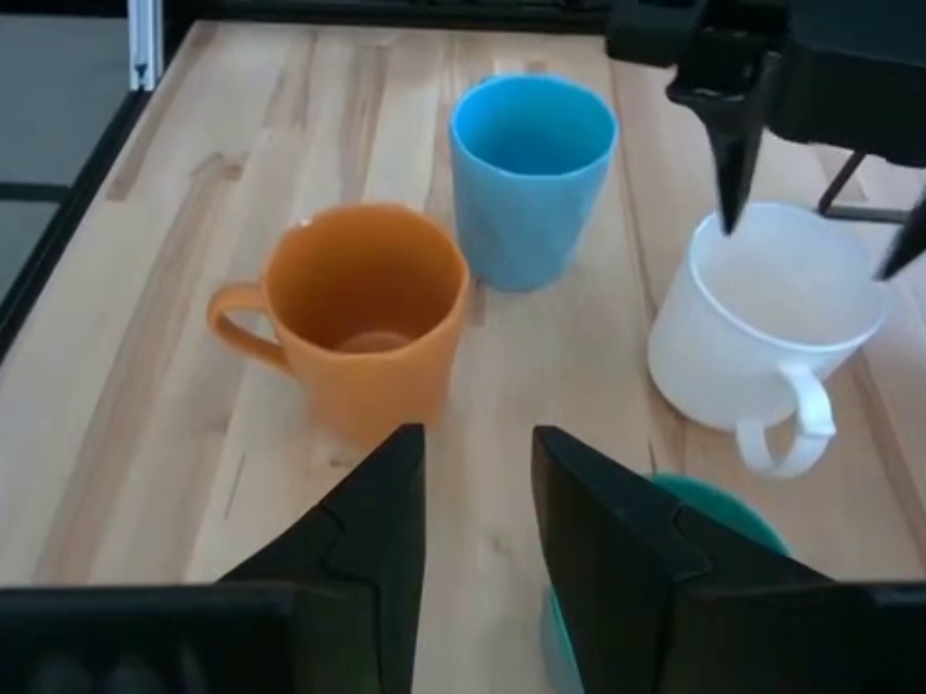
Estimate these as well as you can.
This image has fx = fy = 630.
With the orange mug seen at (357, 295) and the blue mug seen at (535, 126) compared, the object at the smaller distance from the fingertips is the orange mug.
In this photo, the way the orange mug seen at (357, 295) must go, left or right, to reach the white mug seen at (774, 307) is right.
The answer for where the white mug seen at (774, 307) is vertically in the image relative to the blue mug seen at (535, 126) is down.
